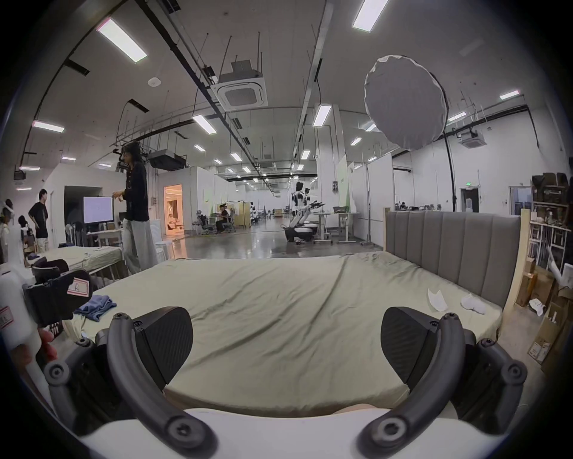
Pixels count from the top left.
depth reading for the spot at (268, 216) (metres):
8.1
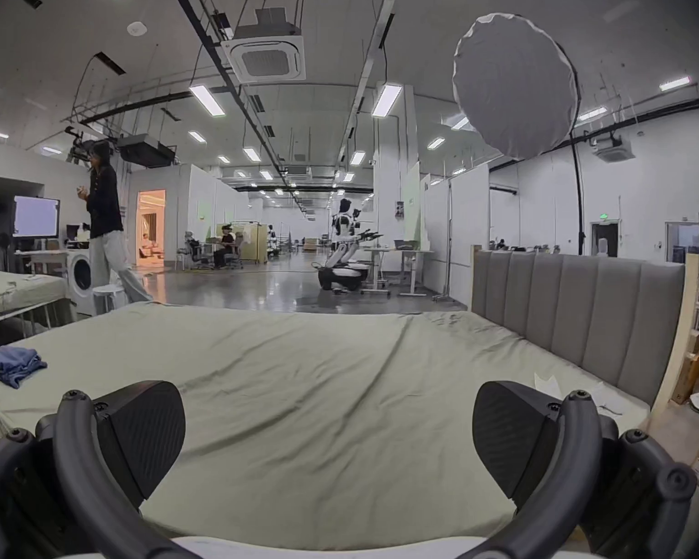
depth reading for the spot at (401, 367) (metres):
0.7
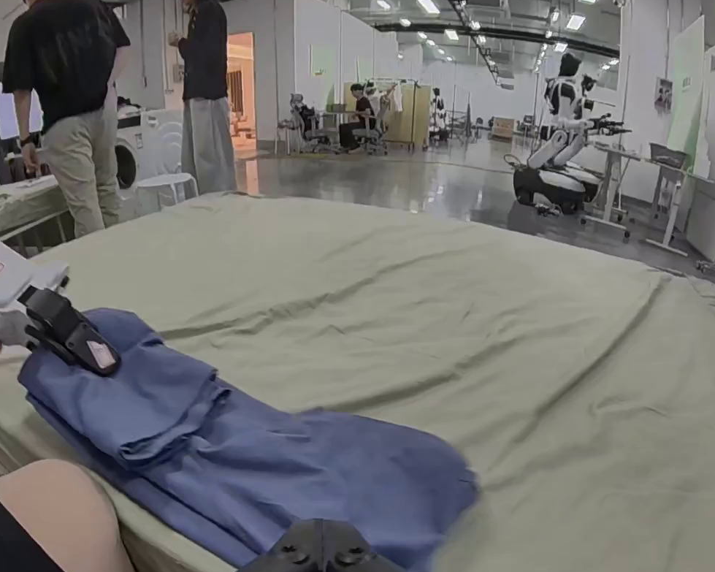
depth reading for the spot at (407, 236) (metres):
1.0
